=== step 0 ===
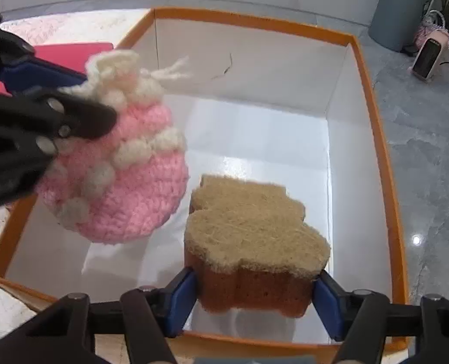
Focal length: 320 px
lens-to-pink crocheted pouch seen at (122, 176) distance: 0.157 m
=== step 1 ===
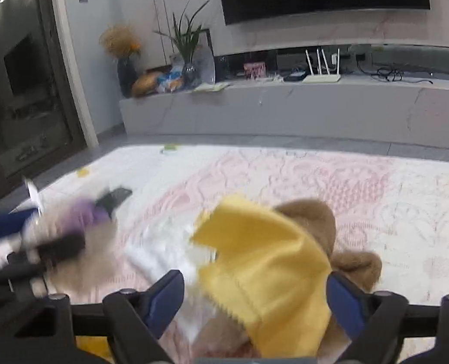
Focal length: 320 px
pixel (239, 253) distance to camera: 0.190 m
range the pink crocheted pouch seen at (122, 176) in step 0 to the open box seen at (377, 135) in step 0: 0.158 m
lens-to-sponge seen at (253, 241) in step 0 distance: 0.128 m
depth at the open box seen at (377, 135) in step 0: 0.197 m
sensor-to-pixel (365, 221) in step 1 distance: 0.310 m
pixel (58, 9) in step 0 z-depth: 1.503 m
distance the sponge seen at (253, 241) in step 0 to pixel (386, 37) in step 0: 1.589 m
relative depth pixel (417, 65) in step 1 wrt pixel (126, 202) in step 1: 0.938 m
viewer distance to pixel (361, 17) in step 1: 1.435 m
